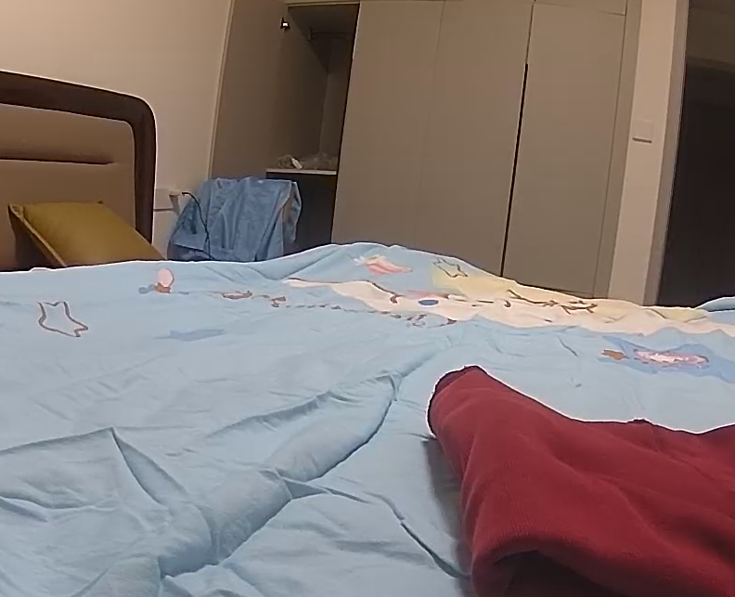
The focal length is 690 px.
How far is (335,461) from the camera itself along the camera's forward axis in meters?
0.45

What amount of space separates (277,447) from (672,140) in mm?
2875

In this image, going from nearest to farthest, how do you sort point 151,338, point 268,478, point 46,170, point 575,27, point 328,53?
point 268,478
point 151,338
point 46,170
point 575,27
point 328,53

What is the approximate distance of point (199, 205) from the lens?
2.89 metres

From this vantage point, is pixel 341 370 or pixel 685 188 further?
pixel 685 188

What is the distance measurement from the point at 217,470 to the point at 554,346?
70.9 centimetres

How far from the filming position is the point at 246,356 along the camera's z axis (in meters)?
0.73

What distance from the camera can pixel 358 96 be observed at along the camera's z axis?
3.22 metres

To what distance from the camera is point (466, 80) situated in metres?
3.06

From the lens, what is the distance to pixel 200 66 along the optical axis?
2.88m

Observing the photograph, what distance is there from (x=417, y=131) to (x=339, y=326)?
231.0 cm

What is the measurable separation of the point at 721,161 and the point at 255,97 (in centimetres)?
285.3

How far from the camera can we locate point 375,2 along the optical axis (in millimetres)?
3169

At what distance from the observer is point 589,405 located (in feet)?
2.19

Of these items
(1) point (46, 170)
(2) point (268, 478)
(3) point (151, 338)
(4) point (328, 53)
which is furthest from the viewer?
(4) point (328, 53)

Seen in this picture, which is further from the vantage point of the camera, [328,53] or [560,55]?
[328,53]

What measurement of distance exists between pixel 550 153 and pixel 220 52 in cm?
154.2

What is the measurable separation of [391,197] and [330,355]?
2.50 meters

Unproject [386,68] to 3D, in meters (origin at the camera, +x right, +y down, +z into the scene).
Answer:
(0.069, -1.095, 3.166)

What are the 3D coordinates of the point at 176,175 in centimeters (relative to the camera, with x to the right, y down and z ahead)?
(-80.6, -53.9, 285.1)

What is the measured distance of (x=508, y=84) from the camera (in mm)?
3006

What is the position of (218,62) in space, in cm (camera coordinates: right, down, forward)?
(-68.3, -108.9, 299.5)

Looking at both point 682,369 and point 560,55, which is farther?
point 560,55
